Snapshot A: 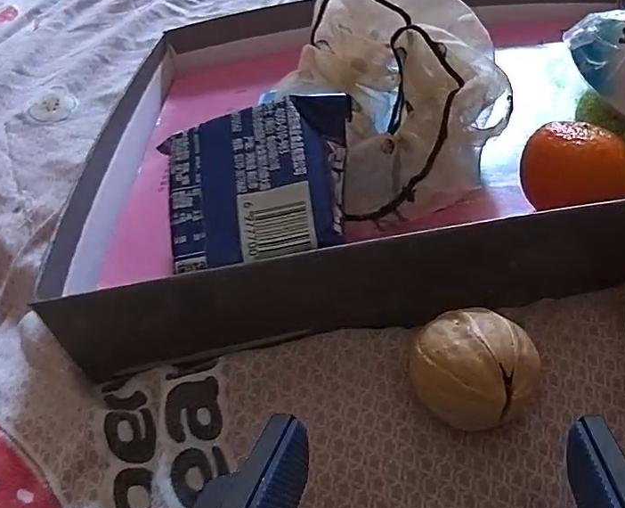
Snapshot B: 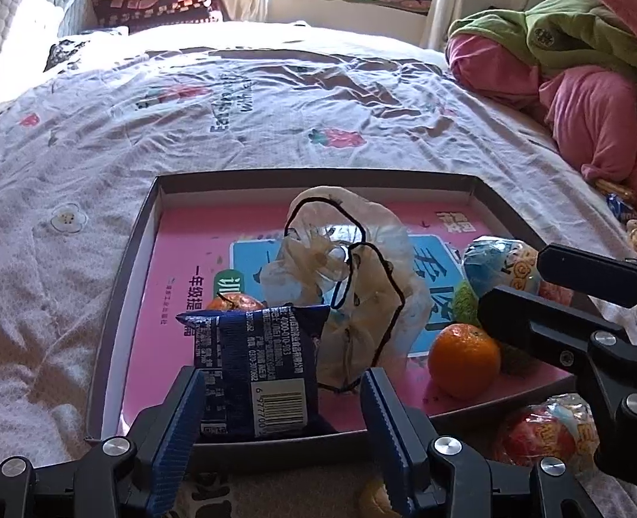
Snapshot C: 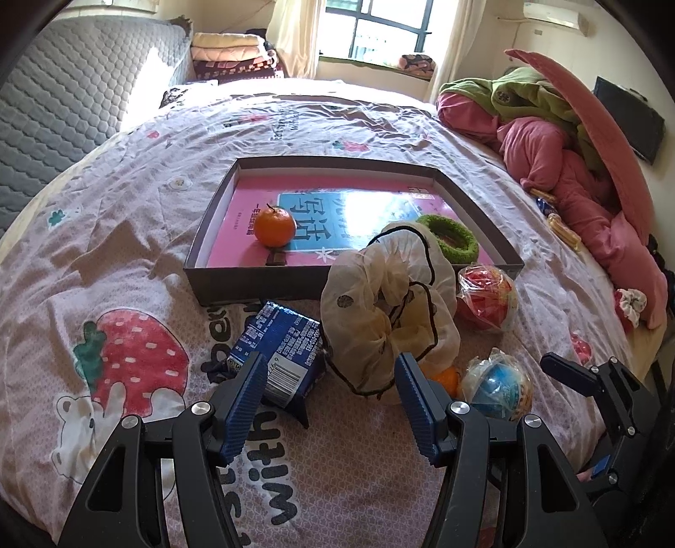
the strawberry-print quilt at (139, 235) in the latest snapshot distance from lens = 0.217 meters.
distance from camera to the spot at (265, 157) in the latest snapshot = 0.316 meters.
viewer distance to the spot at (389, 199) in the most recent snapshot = 0.315 meters.
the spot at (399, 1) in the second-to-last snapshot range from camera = 2.322 meters.
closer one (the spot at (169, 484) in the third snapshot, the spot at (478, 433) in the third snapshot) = The spot at (478, 433) in the third snapshot.
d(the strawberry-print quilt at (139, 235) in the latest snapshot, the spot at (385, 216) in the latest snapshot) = 0.273 meters.
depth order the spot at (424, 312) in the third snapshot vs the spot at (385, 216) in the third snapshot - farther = The spot at (385, 216) in the third snapshot.
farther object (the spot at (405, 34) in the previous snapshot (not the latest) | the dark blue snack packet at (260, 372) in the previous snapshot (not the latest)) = The spot at (405, 34) in the previous snapshot (not the latest).
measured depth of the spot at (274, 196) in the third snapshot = 0.293 meters.
